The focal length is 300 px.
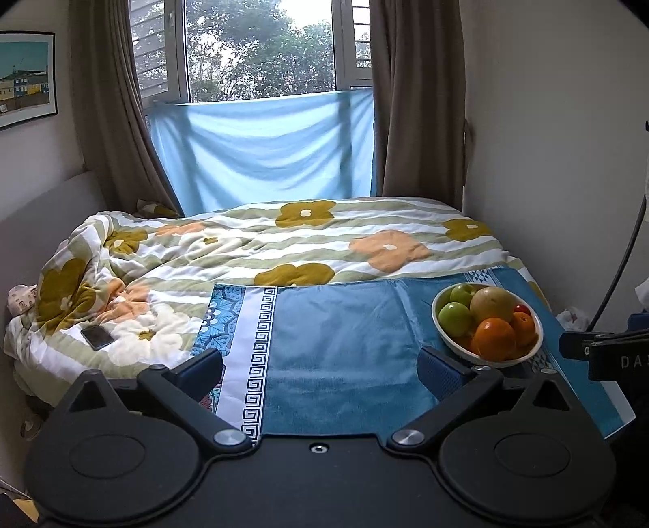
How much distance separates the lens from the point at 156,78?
1.309m

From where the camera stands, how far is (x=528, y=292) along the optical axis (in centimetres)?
52.2

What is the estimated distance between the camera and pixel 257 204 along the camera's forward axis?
1496mm

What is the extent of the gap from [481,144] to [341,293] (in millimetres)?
1301

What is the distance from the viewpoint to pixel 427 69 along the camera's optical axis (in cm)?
124.0

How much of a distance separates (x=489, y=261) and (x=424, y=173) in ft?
2.795

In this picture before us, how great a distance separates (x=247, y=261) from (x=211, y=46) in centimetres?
133.2

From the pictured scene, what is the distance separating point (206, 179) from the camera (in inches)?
65.87

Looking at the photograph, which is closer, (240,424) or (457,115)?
(240,424)

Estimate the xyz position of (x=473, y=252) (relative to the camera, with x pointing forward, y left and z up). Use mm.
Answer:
(1021, -575, 110)

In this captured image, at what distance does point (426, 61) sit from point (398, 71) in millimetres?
185

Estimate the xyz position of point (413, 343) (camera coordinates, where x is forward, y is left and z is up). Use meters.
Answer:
(0.452, -0.147, -0.097)

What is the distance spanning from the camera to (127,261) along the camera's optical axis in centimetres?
104.4

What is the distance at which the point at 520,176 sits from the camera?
1.057 metres

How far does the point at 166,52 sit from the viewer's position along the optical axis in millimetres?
1215

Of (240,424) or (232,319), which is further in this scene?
(232,319)

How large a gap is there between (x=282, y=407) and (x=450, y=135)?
65.02 inches

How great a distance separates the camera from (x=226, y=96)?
144.1 cm

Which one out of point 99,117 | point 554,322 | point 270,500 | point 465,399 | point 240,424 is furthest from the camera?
point 99,117

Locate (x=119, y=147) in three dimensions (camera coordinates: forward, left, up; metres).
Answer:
(1.366, 1.182, 0.793)

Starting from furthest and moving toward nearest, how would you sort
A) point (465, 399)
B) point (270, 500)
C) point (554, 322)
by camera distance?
point (554, 322), point (465, 399), point (270, 500)

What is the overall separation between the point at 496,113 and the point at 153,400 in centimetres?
160.2

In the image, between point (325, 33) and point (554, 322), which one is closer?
point (554, 322)
